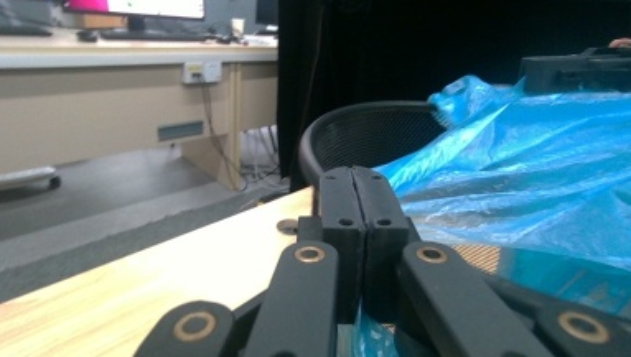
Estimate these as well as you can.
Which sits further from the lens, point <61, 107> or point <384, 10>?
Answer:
Point <384, 10>.
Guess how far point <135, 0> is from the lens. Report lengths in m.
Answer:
1.59 m.
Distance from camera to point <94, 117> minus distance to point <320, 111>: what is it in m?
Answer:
-0.34 m.
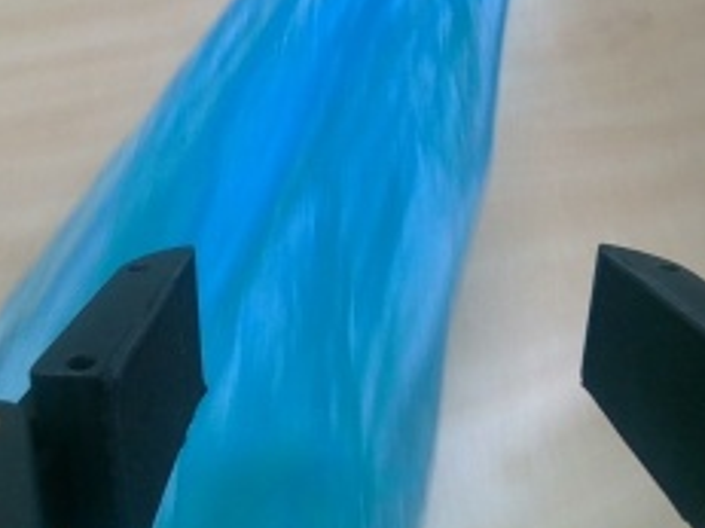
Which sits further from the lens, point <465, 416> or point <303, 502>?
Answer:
Point <465, 416>.
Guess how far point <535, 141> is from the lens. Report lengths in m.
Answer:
0.28 m.
